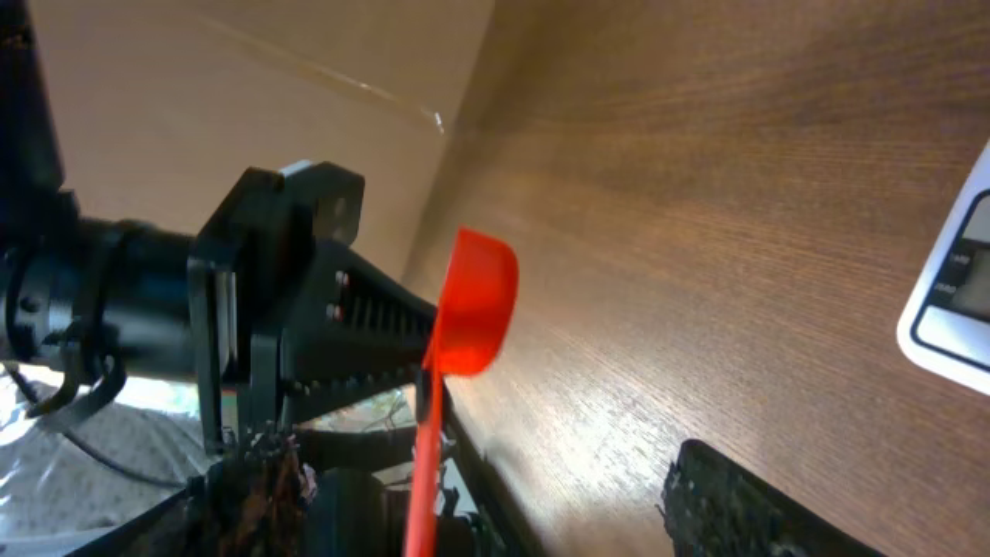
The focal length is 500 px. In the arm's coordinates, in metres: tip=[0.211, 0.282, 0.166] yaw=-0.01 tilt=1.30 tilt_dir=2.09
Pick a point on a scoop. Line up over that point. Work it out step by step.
Scoop: pixel (475, 307)
Where the gripper would land: (954, 521)
Error right in the picture ≈ -0.051 m
Error up in the picture ≈ 0.063 m
Picture right, in the arm's axes = (cos(yaw), sin(yaw)) = (cos(-0.01), sin(-0.01)) = (1.000, -0.010)
Picture up, in the arm's axes = (-sin(yaw), cos(yaw)) = (0.010, 1.000)
Move = error right · picture right + error up · picture up = -0.051 · (1.000, -0.010) + 0.063 · (0.010, 1.000) = (-0.050, 0.064) m
Goal = tip + move = (0.211, 0.282) + (-0.050, 0.064) = (0.161, 0.346) m
Distance to move = √((-0.050)² + 0.064²) = 0.081 m
Lined up before the move (within 0.02 m)? 0.081 ≥ 0.02, so no
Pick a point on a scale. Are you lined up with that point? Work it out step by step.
Scale: pixel (944, 327)
Where the gripper would land: (954, 521)
Error right in the picture ≈ 0.027 m
Error up in the picture ≈ 0.056 m
Picture right, in the arm's axes = (cos(yaw), sin(yaw)) = (cos(-0.01), sin(-0.01)) = (1.000, -0.010)
Picture up, in the arm's axes = (-sin(yaw), cos(yaw)) = (0.010, 1.000)
Move = error right · picture right + error up · picture up = 0.027 · (1.000, -0.010) + 0.056 · (0.010, 1.000) = (0.028, 0.056) m
Goal = tip + move = (0.211, 0.282) + (0.028, 0.056) = (0.239, 0.338) m
Distance to move = √(0.028² + 0.056²) = 0.063 m
Lined up (within 0.02 m)? 0.063 ≥ 0.02, so no
